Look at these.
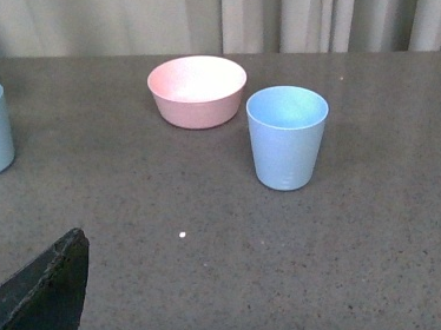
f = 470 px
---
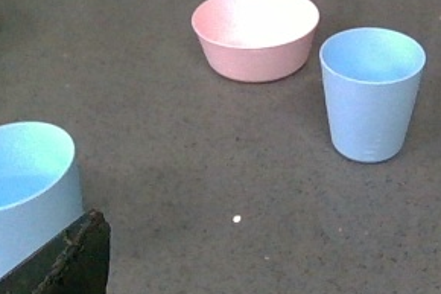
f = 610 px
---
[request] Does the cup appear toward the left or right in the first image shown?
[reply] right
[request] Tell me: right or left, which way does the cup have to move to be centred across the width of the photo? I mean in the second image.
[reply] left
